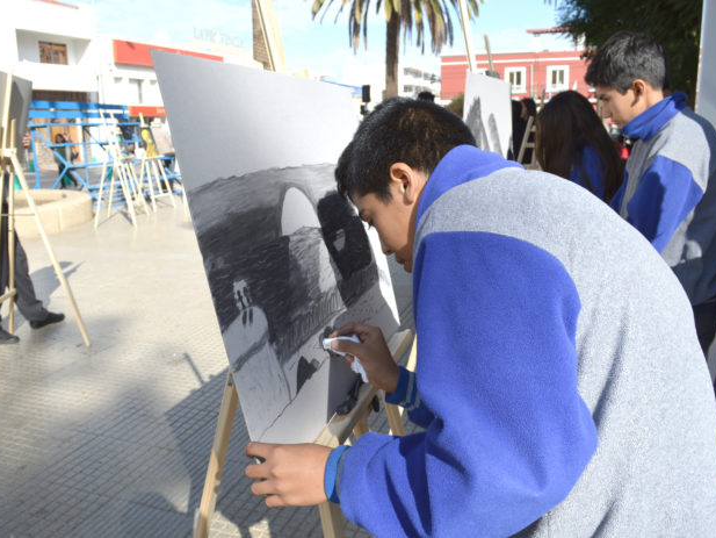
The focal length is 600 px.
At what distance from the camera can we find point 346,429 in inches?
62.3

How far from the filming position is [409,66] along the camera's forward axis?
65.0 meters

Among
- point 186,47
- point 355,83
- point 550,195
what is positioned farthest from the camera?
point 355,83

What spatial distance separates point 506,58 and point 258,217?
157 feet

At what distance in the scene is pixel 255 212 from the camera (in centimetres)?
156

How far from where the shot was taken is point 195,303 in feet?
16.7

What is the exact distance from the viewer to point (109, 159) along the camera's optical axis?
33.8 feet

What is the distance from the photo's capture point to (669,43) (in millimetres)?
8240

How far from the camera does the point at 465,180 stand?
89 cm

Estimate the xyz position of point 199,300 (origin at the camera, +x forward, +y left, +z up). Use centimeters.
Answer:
(519, 137, -27)

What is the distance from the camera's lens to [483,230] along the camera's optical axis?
757 millimetres

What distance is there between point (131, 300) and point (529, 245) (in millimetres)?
4972

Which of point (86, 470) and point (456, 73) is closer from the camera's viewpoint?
point (86, 470)

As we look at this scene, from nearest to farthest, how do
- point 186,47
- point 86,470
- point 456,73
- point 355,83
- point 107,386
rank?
point 86,470 < point 107,386 < point 186,47 < point 456,73 < point 355,83

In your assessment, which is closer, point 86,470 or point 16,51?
point 86,470

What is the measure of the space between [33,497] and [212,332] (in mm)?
1998

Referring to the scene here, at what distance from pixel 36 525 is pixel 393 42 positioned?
703 inches

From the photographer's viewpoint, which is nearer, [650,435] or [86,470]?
[650,435]

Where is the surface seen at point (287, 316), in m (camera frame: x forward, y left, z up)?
(1.59, 0.19, -0.13)

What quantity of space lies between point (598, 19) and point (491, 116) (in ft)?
23.1

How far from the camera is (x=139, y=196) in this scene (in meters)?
10.2

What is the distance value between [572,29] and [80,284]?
9.52 m

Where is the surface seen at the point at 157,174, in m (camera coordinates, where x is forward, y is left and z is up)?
(11.13, 3.71, 1.74)
